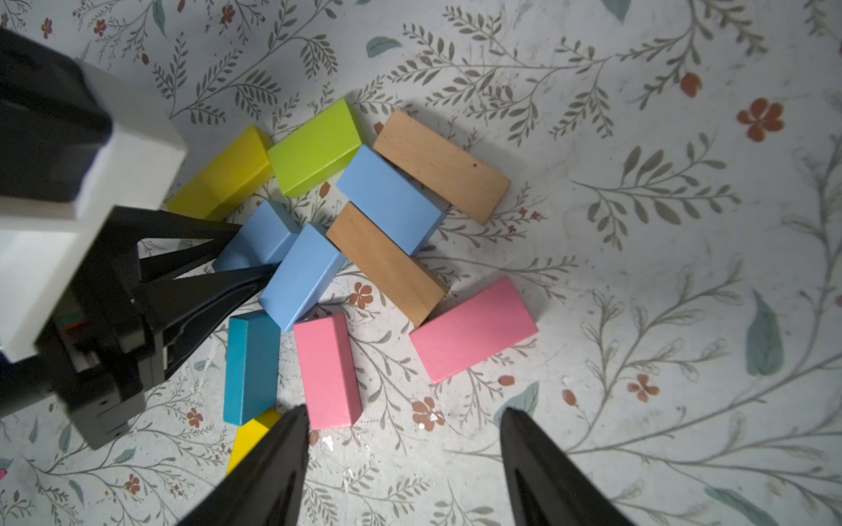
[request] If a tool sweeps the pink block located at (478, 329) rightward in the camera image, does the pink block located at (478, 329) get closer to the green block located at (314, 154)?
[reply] No.
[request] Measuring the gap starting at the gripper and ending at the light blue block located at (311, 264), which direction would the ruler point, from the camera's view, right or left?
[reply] Left.
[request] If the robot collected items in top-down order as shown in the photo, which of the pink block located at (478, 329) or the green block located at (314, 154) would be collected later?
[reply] The pink block.
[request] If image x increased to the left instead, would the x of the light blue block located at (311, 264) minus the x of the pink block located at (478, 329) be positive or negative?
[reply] Positive.
